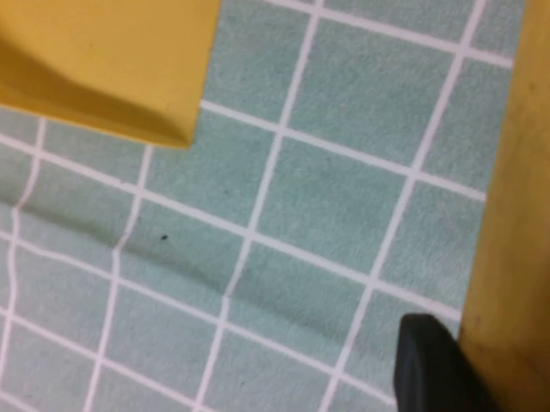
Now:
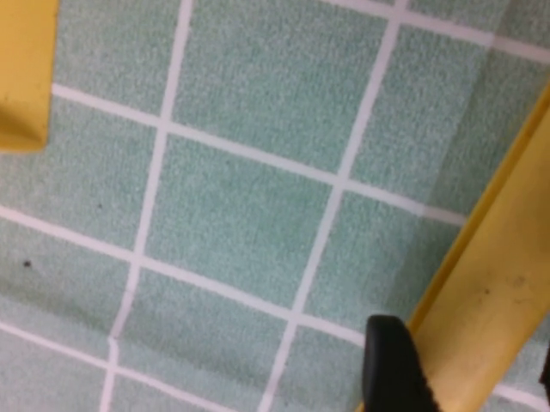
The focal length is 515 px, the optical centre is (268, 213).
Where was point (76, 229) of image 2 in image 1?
[205, 209]
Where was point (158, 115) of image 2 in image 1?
[277, 123]
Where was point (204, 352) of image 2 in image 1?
[298, 311]
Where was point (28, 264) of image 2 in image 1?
[165, 238]
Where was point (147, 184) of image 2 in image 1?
[263, 175]
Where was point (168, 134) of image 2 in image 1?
[284, 137]
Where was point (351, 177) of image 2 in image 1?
[421, 170]
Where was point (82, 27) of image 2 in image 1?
[227, 59]
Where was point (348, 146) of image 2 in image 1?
[421, 146]
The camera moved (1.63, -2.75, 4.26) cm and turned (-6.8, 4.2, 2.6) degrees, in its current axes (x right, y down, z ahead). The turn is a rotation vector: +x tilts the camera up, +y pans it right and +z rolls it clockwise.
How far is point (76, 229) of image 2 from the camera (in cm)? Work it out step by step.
Match in image 1: (205, 209)
Lens distortion: small
With the camera's turn undone = (205, 209) rotated by (6.8, -4.2, -2.6) degrees = (164, 151)
Shift in x = 164 - 76 = 88 px
Pixels from centre = 164 - 268 = -104 px
Depth = (focal length * move right - pixels from centre * move ahead) / shift = (515 * 1.63 - (-104) * 4.26) / 88 = (839.45 - (-443.04)) / 88 = 1282.49 / 88 = 14.6 cm
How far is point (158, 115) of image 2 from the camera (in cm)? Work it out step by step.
Match in image 1: (277, 123)
Lens distortion: small
With the camera's turn undone = (277, 123) rotated by (6.8, -4.2, -2.6) degrees = (233, 59)
Shift in x = 233 - 158 = 75 px
Pixels from centre = 233 - 268 = -35 px
Depth = (focal length * move right - pixels from centre * move ahead) / shift = (515 * 1.63 - (-35) * 4.26) / 75 = (839.45 - (-149.1)) / 75 = 988.55 / 75 = 13.2 cm
